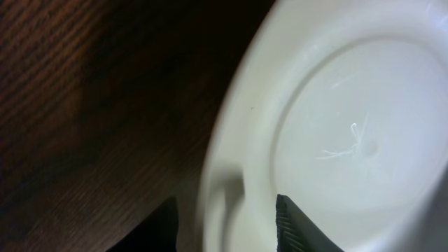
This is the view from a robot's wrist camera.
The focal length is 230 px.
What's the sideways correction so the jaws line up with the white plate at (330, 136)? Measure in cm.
right: 5.4 cm

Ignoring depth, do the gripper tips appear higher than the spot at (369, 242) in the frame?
yes

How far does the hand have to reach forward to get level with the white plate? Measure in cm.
2.8 cm

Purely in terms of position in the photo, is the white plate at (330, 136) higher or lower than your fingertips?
higher

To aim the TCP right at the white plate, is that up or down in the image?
up

